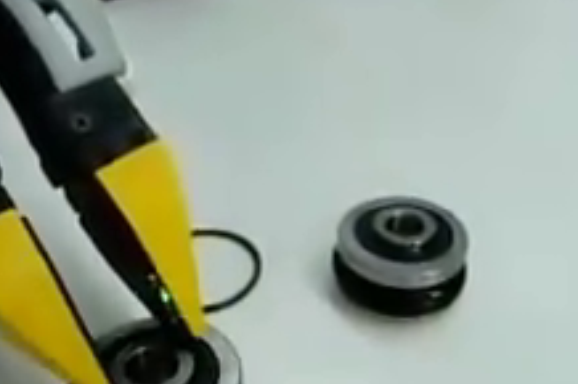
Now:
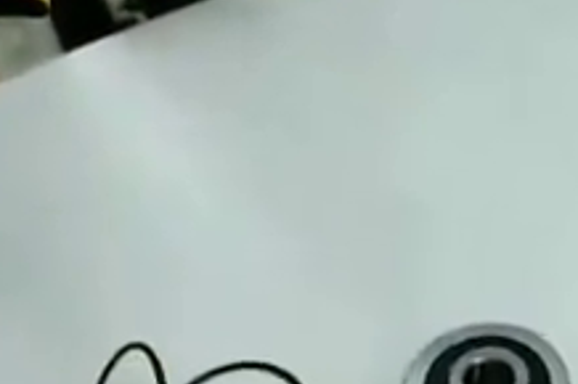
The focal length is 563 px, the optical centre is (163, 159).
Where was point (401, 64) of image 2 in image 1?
[337, 48]
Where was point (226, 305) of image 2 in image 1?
[186, 193]
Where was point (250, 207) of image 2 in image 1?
[204, 132]
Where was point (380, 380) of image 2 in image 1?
[314, 243]
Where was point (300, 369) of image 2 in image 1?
[251, 235]
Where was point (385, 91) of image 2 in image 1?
[322, 65]
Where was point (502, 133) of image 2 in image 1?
[418, 100]
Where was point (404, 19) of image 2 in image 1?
[343, 18]
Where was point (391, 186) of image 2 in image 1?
[322, 126]
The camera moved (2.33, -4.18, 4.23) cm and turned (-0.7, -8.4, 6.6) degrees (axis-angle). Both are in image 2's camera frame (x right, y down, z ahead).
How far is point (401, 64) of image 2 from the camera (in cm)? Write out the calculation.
In image 1: (337, 48)
Lens distortion: too large to triangulate
Estimated depth ≈ 30.5 cm
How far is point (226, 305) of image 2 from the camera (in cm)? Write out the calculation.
In image 1: (186, 193)
Lens distortion: small
With the camera's turn undone = (186, 193) rotated by (0.7, 8.4, -6.6) degrees = (273, 179)
Shift in y = 179 - 305 = -126 px
Pixels from centre = 179 - 159 = 20 px
Depth = (focal length × move down - pixels from centre × move ahead) / shift = (563 × (-4.18) - 20 × 4.23) / (-126) = (-2353.34 - 84.6) / (-126) = -2437.94 / (-126) = 19.3 cm
